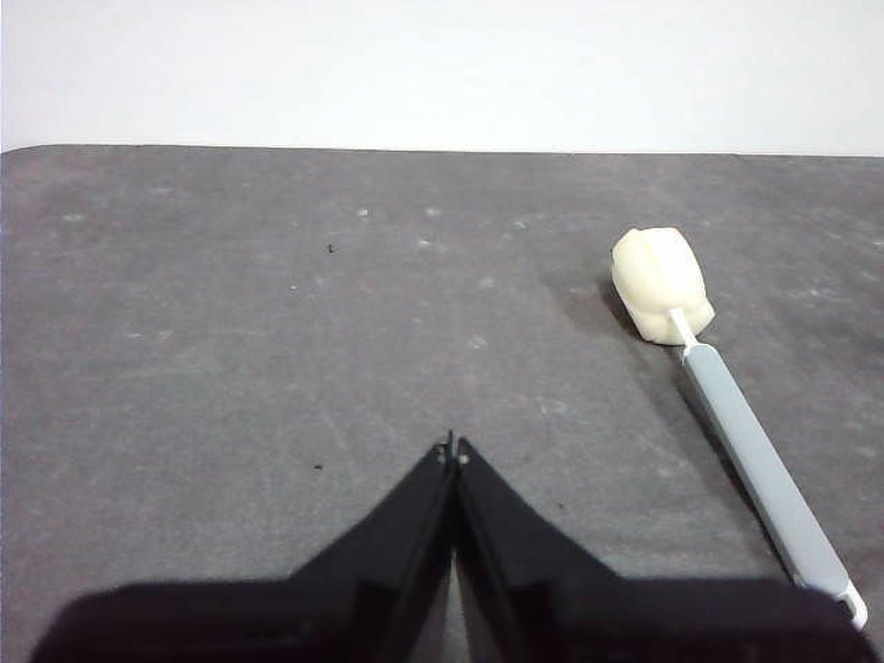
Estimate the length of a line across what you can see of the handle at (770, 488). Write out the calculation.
Real size ≈ 1.9 cm
Edge pixels: (753, 499), (790, 477)
Size in pixels = sqrt((790 - 753)^2 + (499 - 477)^2) = 43 px
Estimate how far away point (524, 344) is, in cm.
39.7
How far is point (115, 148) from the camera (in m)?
0.68
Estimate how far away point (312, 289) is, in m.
0.44
